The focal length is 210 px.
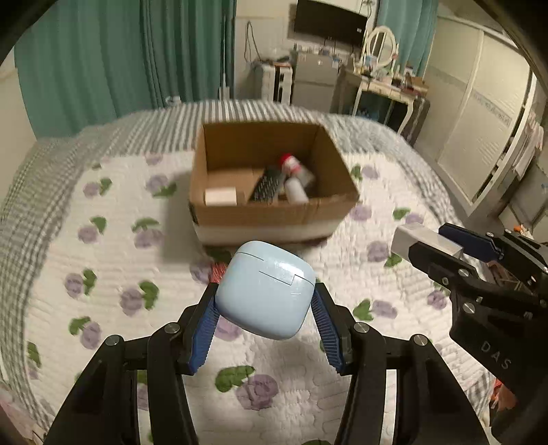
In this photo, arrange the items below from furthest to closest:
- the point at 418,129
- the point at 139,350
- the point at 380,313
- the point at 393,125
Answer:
the point at 393,125 > the point at 418,129 > the point at 380,313 > the point at 139,350

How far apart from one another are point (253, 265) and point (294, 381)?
0.535 feet

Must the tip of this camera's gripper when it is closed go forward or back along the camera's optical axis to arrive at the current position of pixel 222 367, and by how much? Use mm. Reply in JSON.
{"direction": "forward", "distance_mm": 65}

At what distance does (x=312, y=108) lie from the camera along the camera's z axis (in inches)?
68.21

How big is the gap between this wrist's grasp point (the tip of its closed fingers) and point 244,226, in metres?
0.140

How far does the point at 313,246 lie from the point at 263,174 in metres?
0.162

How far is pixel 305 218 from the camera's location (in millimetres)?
266

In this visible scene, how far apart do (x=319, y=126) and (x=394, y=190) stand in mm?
217

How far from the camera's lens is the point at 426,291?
10.72 inches

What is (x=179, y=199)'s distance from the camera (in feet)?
1.142

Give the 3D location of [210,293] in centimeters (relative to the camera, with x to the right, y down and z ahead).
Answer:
(-2.8, 3.0, 10.1)

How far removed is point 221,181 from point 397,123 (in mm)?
2501

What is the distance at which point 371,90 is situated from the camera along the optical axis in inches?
57.30

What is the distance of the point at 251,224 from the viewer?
0.260 metres

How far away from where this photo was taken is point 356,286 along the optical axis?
11.61 inches

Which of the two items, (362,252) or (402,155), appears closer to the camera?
(362,252)

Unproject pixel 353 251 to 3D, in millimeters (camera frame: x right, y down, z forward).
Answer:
(149, 29, 334)

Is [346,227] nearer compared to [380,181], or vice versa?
[346,227]

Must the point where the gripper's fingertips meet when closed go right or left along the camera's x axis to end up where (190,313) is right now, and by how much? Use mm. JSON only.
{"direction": "left", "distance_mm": 34}

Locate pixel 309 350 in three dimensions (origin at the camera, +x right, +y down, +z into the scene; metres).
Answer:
(0.050, 0.132, 0.211)

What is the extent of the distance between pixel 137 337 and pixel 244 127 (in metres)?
0.364

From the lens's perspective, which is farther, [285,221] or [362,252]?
[362,252]

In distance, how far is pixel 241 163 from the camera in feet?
1.309

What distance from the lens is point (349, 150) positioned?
0.467 meters

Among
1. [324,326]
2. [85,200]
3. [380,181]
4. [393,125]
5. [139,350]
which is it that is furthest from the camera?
[393,125]

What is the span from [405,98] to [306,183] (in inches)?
86.66

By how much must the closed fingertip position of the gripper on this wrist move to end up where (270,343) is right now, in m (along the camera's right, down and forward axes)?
(0.006, 0.096, 0.099)
